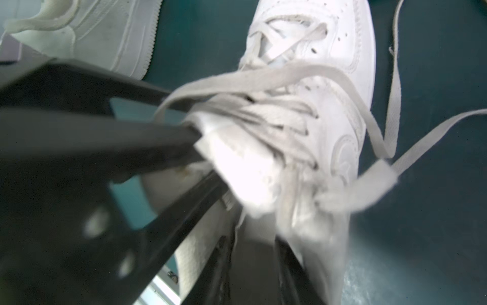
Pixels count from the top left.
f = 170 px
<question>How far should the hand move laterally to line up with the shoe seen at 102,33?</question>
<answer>left 16.6 cm</answer>
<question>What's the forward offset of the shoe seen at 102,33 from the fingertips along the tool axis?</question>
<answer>approximately 16.6 cm</answer>
